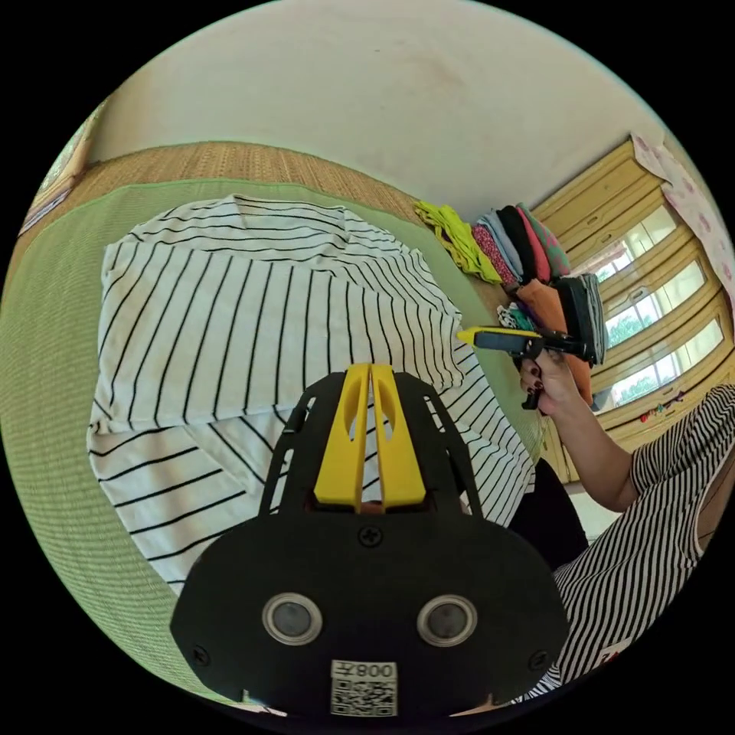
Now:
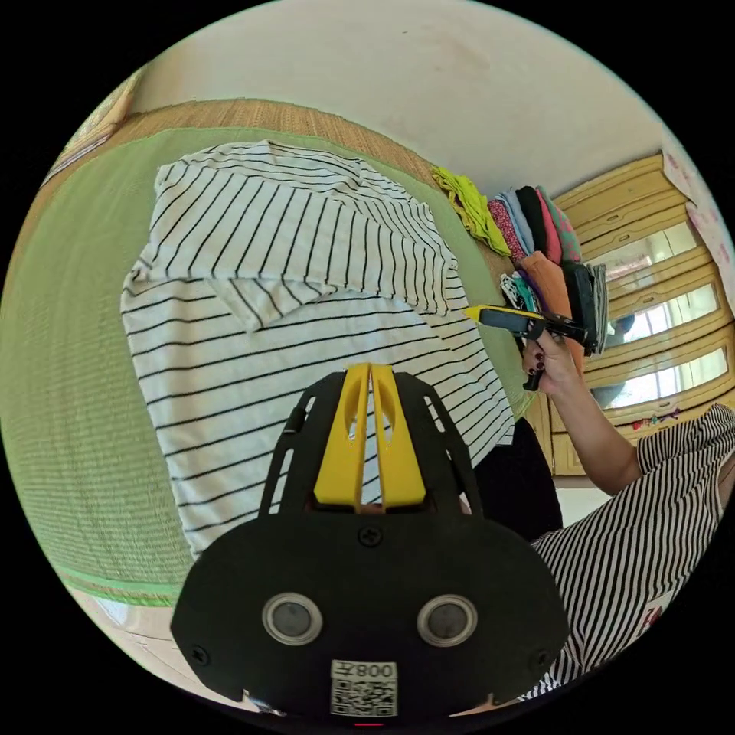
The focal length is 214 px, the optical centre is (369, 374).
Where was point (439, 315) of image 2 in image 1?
[454, 388]
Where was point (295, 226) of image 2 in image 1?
[280, 319]
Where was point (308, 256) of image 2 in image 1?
[301, 364]
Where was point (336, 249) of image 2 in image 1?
[334, 345]
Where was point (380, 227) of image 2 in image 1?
[379, 296]
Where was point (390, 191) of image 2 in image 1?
[380, 242]
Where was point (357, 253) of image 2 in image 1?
[360, 343]
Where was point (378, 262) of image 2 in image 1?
[385, 348]
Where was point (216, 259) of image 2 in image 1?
[185, 396]
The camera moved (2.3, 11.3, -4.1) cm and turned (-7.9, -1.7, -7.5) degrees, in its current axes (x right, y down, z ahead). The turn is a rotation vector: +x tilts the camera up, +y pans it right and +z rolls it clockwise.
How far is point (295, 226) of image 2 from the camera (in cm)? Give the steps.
In image 1: (280, 319)
Lens distortion: too large to triangulate
Depth by eye ~ 25.9 cm
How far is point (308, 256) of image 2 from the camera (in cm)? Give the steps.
In image 1: (301, 364)
Lens distortion: too large to triangulate
Depth by eye ~ 26.0 cm
